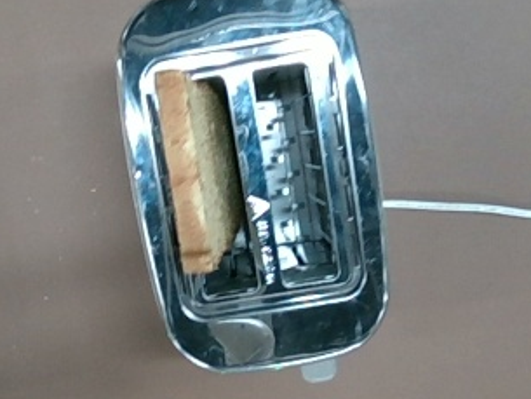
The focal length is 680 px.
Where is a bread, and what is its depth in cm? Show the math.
Pixel: (199, 150)
Opposite edges: (188, 78), (217, 266)
Apparent span = √((217 − 188)² + (266 − 78)²) = 190 px
Physical span ≈ 11.4 cm
Depth = focal length × physical span / apparent span = 680 × 11.4 / 190 = 40.8 cm
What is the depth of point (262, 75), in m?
0.422
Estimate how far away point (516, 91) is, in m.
0.580
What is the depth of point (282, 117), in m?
0.439
